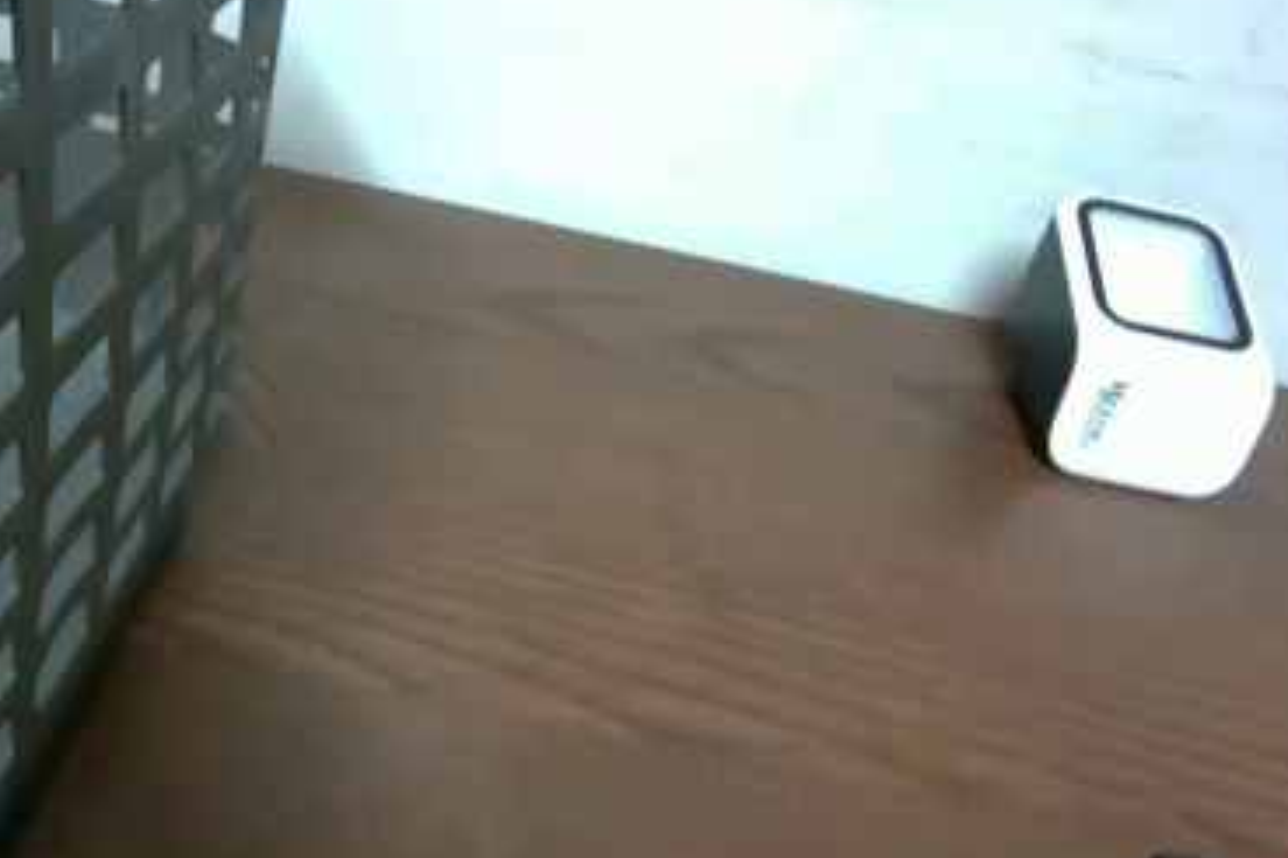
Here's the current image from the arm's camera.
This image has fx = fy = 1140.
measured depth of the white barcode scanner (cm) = 46.0
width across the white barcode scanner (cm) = 11.8
